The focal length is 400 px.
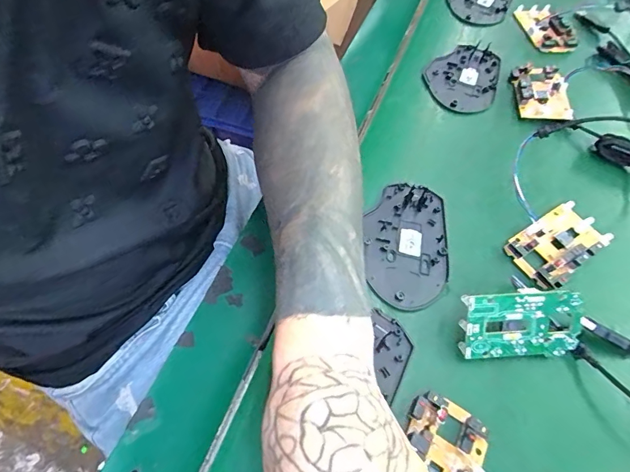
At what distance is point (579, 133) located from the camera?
16.46 inches

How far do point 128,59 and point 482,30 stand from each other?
1.461 ft

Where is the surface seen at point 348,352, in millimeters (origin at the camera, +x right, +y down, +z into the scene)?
(16, 60, 222)

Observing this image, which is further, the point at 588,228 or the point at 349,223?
the point at 588,228

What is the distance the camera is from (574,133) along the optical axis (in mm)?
422

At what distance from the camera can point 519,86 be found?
430 millimetres

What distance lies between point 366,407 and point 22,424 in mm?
1000

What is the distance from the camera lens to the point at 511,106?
42.6 cm

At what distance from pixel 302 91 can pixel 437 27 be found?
1.043 feet

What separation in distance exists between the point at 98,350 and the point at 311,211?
0.28 meters

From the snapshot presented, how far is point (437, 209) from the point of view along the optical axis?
0.35m

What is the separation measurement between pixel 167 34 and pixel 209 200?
0.17 m

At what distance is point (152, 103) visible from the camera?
0.823ft

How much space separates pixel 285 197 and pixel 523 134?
0.27 metres

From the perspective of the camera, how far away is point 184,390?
0.26m

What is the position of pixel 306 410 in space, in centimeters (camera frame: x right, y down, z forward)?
(-0.6, 8.3, 20.4)

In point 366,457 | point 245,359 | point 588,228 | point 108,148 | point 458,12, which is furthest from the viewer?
point 458,12

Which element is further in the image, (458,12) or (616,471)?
(458,12)

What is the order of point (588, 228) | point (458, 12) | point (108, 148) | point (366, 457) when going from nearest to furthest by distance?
point (366, 457), point (108, 148), point (588, 228), point (458, 12)

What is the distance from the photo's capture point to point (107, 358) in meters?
0.38

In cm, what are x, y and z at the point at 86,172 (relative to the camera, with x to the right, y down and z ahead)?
(-15.2, -4.2, 24.9)

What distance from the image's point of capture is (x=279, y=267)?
0.24 m

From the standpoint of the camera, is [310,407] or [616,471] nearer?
[310,407]
